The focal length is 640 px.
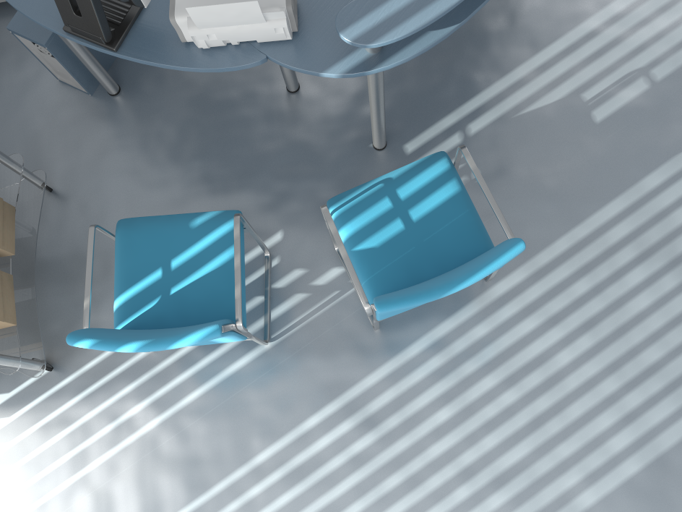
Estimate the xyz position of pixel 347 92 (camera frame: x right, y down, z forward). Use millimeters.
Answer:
(31, -730, 2869)

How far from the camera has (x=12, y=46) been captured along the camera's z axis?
121 inches

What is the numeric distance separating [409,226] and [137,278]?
3.27 ft

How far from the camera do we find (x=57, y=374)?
2.66 meters

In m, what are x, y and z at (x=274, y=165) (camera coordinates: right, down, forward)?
(-0.29, -0.40, 2.81)

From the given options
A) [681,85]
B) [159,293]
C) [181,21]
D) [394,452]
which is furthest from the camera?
[681,85]

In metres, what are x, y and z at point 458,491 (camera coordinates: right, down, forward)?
(0.44, 0.88, 2.42)

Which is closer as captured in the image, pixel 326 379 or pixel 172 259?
pixel 172 259

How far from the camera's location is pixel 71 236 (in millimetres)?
2808

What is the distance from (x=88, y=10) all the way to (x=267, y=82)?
1023 millimetres

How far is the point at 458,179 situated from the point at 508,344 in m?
0.71

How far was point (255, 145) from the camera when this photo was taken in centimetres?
284

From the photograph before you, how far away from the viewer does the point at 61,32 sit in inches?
85.7

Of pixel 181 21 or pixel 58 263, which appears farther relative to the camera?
pixel 58 263

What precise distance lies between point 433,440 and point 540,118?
143 cm

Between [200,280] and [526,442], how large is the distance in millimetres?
1364

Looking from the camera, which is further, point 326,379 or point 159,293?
point 326,379

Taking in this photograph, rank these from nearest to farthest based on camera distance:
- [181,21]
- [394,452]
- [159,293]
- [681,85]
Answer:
[181,21] → [159,293] → [394,452] → [681,85]

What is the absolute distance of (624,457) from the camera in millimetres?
2399

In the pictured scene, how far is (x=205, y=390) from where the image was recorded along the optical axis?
259 cm

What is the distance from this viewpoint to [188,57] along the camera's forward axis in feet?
6.92

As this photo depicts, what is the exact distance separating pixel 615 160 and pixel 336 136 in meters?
1.18

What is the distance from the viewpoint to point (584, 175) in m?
2.68
